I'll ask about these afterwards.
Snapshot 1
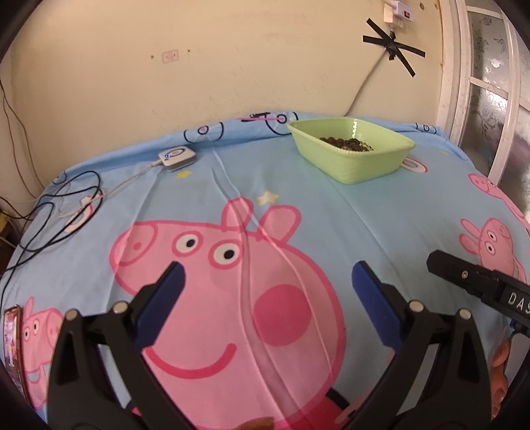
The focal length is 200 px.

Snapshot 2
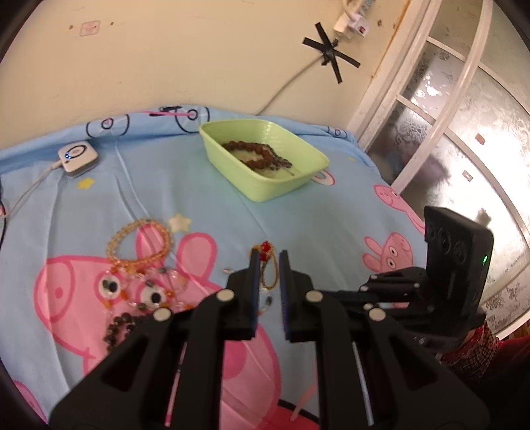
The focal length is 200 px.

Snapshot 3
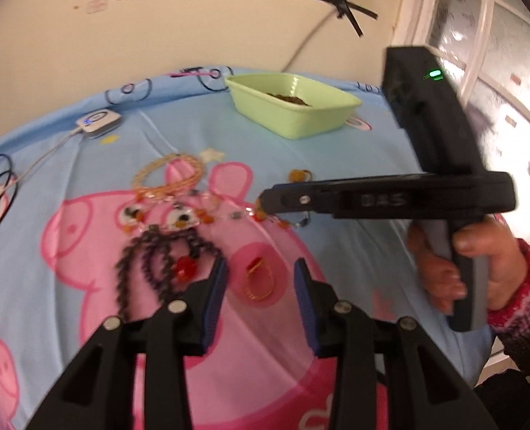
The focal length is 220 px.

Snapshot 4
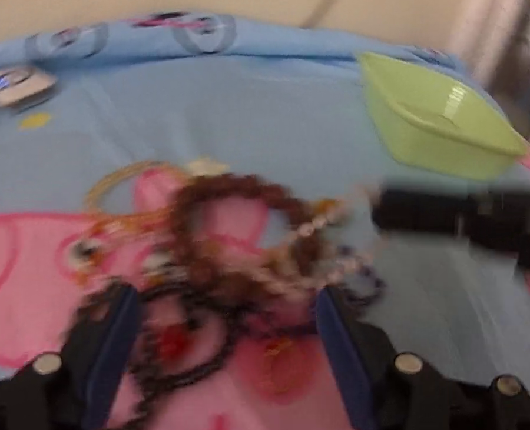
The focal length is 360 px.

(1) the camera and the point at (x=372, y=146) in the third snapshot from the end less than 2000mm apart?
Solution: Yes
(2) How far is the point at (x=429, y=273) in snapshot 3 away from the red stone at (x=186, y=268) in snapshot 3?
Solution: They're about 162mm apart.
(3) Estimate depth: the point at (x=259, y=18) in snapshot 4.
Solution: Somewhere near 429mm.
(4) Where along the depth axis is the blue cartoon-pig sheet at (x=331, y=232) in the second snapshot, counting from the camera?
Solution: Approximately 286mm.
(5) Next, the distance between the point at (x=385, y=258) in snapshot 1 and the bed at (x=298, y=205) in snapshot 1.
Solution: Best guess: 112mm.
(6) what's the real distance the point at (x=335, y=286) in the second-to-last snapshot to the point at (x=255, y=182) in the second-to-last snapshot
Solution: About 117mm, straight-line.
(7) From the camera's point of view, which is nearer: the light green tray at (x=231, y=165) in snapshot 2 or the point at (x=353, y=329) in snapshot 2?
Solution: That's the point at (x=353, y=329) in snapshot 2.
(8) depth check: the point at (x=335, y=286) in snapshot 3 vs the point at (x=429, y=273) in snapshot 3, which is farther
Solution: The point at (x=335, y=286) in snapshot 3 sits farther back.
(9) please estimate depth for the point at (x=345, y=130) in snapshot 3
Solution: Approximately 334mm.
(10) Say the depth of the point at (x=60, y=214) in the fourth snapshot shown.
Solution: I'd estimate 194mm.
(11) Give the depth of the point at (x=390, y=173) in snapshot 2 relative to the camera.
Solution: The camera is 622mm from the point at (x=390, y=173) in snapshot 2.
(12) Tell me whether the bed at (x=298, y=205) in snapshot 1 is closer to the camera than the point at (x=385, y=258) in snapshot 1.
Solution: No
